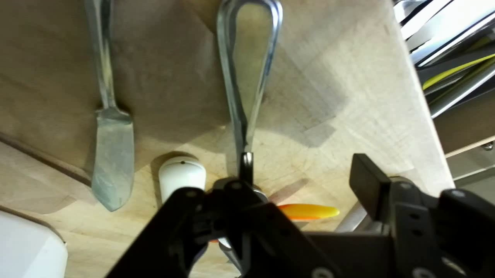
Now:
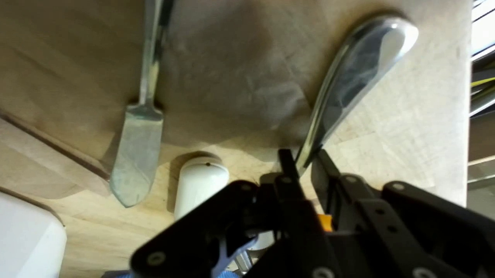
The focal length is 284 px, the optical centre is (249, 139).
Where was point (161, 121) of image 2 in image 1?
[131, 123]
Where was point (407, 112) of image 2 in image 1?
[360, 92]
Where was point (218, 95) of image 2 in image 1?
[176, 92]
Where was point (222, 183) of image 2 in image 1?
[200, 181]
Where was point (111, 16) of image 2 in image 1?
[62, 27]
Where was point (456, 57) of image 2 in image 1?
[386, 34]
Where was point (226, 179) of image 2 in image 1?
[203, 176]
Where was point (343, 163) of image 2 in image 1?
[316, 151]
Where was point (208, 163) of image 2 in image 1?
[182, 162]
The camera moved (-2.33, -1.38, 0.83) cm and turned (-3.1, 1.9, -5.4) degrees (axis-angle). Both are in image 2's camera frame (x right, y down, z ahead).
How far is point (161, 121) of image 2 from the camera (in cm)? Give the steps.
Same point in image 1: (131, 123)
Lens distortion: small
Corrected for the turn = (131, 123) rotated by (3.1, -1.9, 5.4) degrees = (122, 95)
Parallax in x = 122 - 161 = -39 px
Pixels from centre = 122 - 249 = -127 px
Depth = (focal length * move right - pixels from centre * move ahead) / parallax = (284 * (-2.33) - (-127) * 0.83) / (-39) = (-661.72 - (-105.41)) / (-39) = -556.31 / (-39) = 14.3 cm
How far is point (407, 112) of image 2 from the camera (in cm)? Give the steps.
Same point in image 1: (360, 92)
Lens distortion: small
Corrected for the turn = (360, 92) rotated by (3.1, -1.9, 5.4) degrees = (355, 87)
Parallax in x = 355 - 407 = -52 px
Pixels from centre = 355 - 249 = 106 px
Depth = (focal length * move right - pixels from centre * move ahead) / parallax = (284 * (-2.33) - 106 * 0.83) / (-52) = (-661.72 - 87.98) / (-52) = -749.7 / (-52) = 14.4 cm
